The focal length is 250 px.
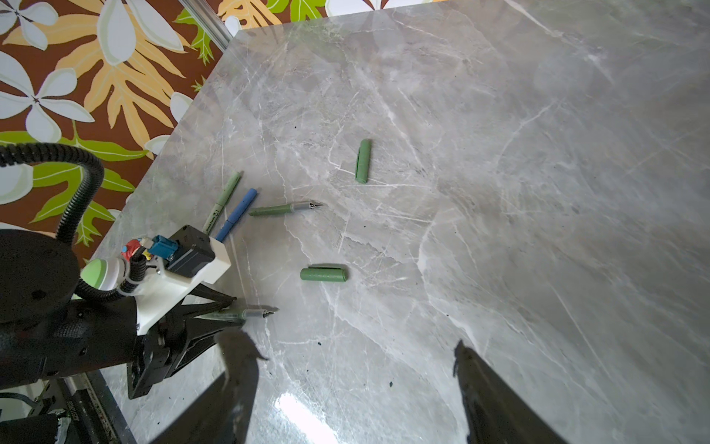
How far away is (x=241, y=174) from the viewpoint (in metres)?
0.429

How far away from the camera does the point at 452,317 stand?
8.96 inches

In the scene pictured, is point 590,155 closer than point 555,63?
Yes

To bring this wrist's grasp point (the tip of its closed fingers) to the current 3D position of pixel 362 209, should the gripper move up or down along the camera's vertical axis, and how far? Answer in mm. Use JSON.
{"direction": "up", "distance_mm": 64}

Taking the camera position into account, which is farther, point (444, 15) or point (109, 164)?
point (109, 164)

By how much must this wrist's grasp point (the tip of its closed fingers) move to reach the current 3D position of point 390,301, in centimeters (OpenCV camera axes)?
(3.8, 2.6, 16.0)

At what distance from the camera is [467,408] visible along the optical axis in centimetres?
8.7

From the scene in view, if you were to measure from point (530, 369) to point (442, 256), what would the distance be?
106mm

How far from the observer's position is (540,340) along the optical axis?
19.8 cm

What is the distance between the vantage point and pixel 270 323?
301 mm

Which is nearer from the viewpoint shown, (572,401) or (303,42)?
(572,401)

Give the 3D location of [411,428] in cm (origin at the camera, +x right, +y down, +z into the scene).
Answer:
(4.8, 16.4, 21.0)

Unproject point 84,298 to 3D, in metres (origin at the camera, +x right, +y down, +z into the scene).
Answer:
(-0.216, 0.058, 0.199)

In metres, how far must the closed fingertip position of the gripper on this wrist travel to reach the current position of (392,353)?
0.162

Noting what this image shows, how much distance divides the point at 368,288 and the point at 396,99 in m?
0.245

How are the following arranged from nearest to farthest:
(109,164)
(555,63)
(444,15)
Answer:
(555,63) < (444,15) < (109,164)

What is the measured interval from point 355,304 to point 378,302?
0.026m

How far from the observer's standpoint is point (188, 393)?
1.023ft

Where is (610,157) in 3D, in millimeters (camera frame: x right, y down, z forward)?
(230, -54, 224)

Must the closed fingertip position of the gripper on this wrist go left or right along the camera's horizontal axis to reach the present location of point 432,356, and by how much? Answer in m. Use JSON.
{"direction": "right", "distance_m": 0.071}

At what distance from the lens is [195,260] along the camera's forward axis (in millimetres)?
218

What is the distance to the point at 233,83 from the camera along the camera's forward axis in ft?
1.839

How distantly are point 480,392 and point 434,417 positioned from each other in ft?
0.551

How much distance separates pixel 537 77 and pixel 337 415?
0.394 meters

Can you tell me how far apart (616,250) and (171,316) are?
1.302 feet

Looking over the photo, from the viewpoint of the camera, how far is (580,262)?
0.676ft

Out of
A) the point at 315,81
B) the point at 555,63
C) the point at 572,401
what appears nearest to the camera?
the point at 572,401
